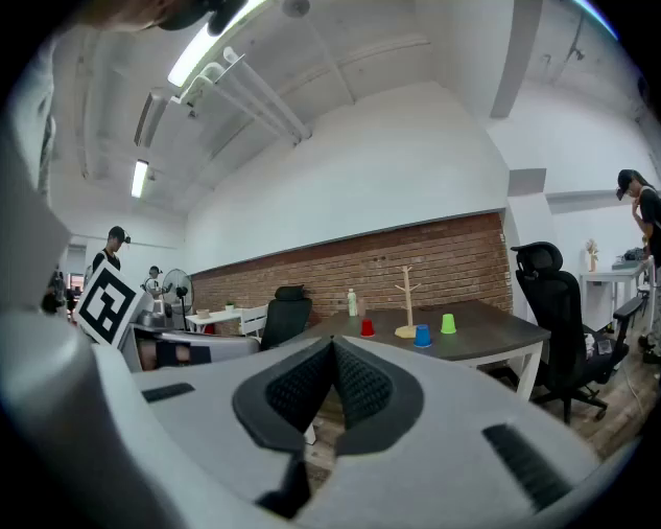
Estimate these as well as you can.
What's the camera's distance to the surface at <386, 292>, in centimeters? 131 centimeters.
Say the depth of the surface at <423, 291>. Use centimeters. 118 centimeters.
I'm wondering how far the surface at <370, 150> is from the surface at <386, 292>. Use centimeters. 134 centimeters.
Estimate depth: the surface at <304, 173>. Use centimeters. 161 centimeters.
Estimate, in the real 3D scene, the distance from the surface at <423, 291> to the surface at <257, 216>. Use centimeters. 208 centimeters.
Give me the direct distance from the surface at <329, 134> to the surface at <304, 173>. Use centimeters. 56 centimeters.
Seen from the camera, which is farther off, the surface at <370, 150> or the surface at <329, 134>? The surface at <329, 134>.
Say whether the surface at <403, 201> sits closer to the lens than the surface at <257, 216> does. (yes/no) Yes.
